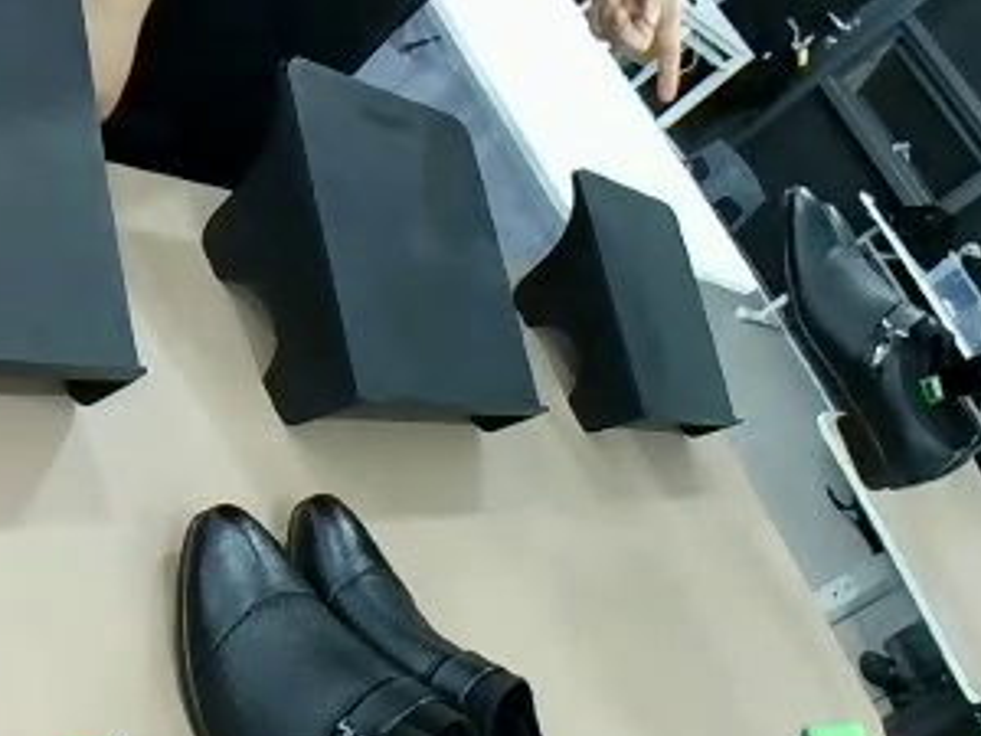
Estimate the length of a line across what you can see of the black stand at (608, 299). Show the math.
Actual span: about 22.6 cm
Edge pixels: (575, 192), (648, 426)
Span in the image = sqrt((648 - 575)^2 + (426 - 192)^2) = 245 px
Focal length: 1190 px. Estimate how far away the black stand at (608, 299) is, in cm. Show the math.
Depth = focal length * actual span / span in the image = 1190 * 22.6 / 245 = 109.8 cm
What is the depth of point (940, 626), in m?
1.966
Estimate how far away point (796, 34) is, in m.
4.844
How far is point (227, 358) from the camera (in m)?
0.741
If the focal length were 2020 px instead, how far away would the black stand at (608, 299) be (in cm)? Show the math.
Depth = focal length * actual span / span in the image = 2020 * 22.6 / 245 = 186.3 cm
